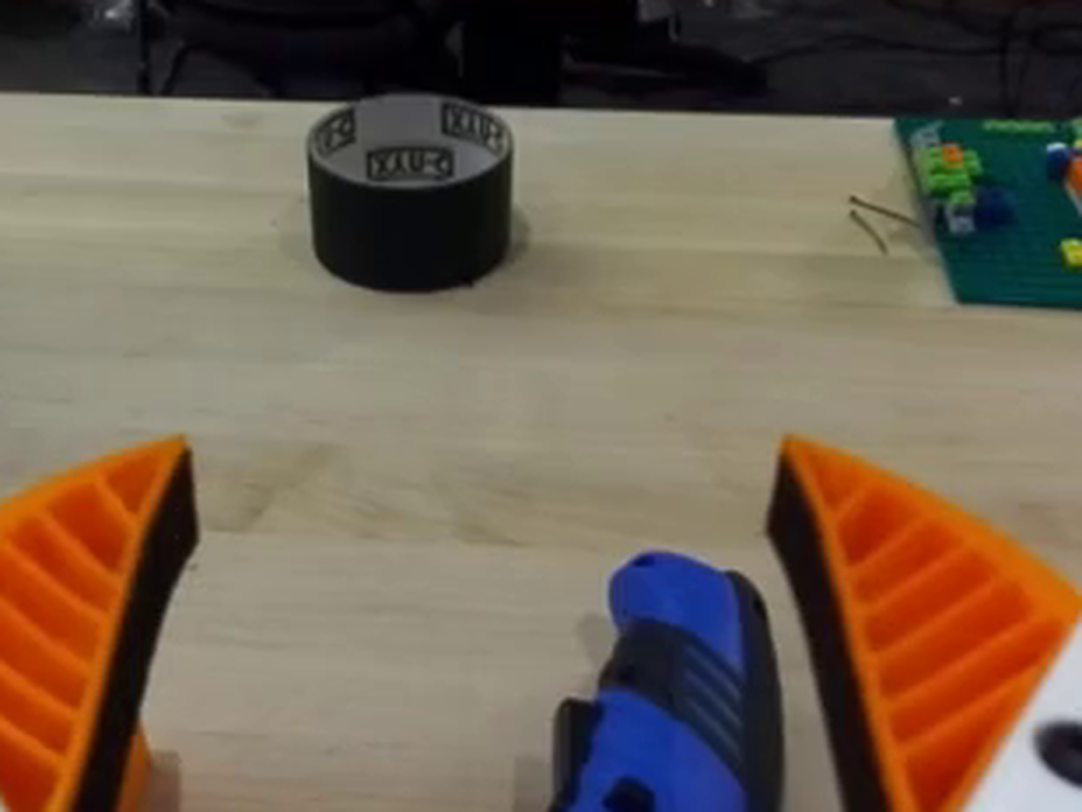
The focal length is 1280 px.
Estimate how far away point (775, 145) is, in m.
0.622
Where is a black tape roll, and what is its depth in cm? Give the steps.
Pixel: (411, 155)
Edges: (309, 192), (509, 192)
Size in the image = 509 - 309 = 200 px
Real size: about 8.0 cm
Depth = focal length * real size / size in the image = 1280 * 8.0 / 200 = 51.2 cm
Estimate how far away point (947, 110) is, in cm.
266.0
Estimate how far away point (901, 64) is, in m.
2.827
